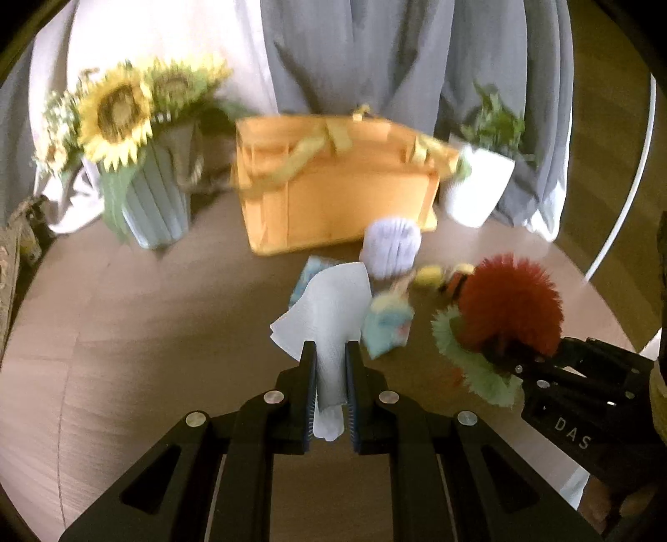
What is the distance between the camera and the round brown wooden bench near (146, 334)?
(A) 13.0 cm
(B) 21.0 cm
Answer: (B) 21.0 cm
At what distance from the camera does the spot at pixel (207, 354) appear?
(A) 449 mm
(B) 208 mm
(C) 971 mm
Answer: (B) 208 mm
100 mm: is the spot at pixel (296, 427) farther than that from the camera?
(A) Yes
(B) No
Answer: (B) No
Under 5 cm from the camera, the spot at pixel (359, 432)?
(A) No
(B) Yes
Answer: (A) No
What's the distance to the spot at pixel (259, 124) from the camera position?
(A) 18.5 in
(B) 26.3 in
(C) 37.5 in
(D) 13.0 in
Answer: (D) 13.0 in
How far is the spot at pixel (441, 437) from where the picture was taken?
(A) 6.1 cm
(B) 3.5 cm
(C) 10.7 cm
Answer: (A) 6.1 cm
